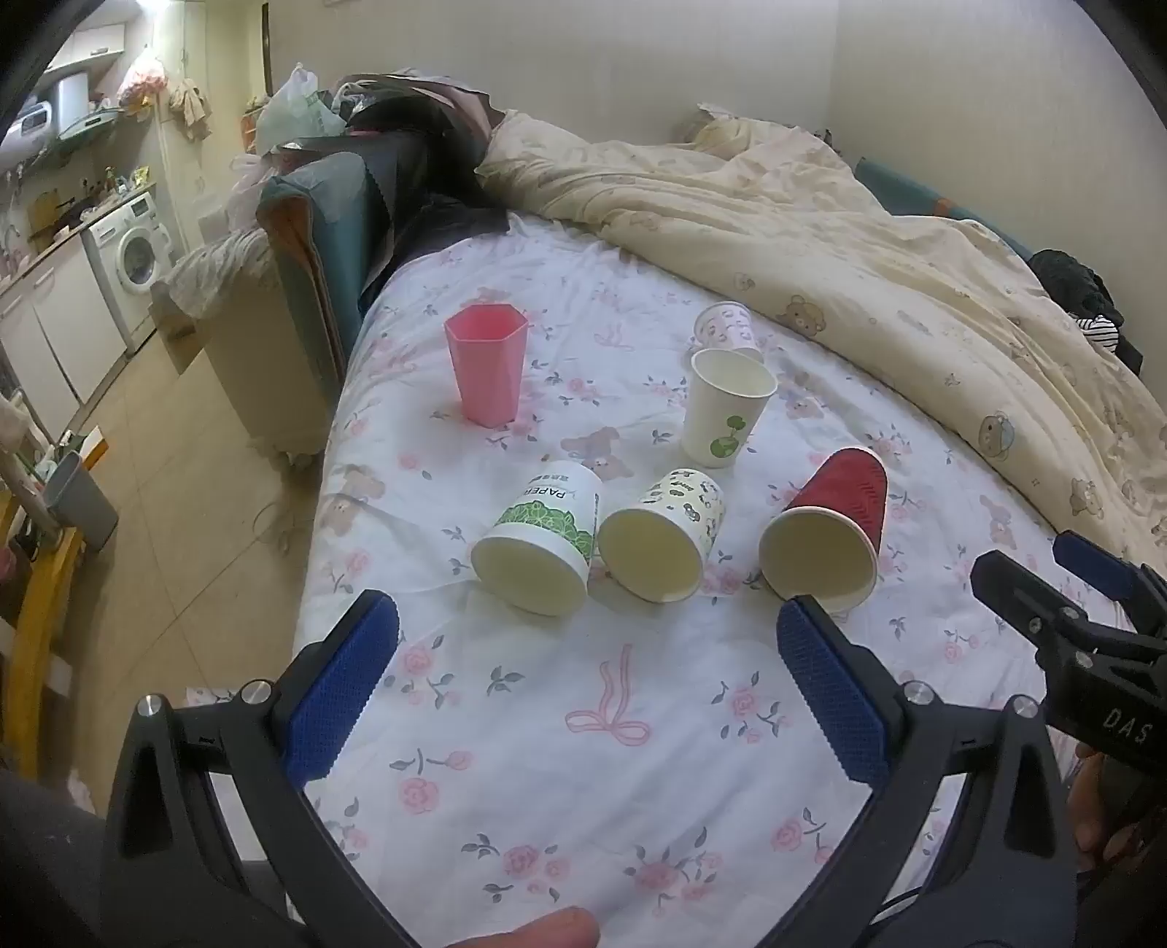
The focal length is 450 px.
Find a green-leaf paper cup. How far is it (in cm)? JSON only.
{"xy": [540, 537], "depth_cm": 23.6}
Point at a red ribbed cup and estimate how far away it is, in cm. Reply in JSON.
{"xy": [832, 529], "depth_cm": 24.1}
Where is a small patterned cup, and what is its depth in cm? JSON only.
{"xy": [724, 330], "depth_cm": 43.3}
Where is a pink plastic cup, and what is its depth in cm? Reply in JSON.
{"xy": [487, 365], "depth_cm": 33.8}
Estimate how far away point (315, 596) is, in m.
0.250
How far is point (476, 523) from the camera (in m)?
0.311
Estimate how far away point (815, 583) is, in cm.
27.1
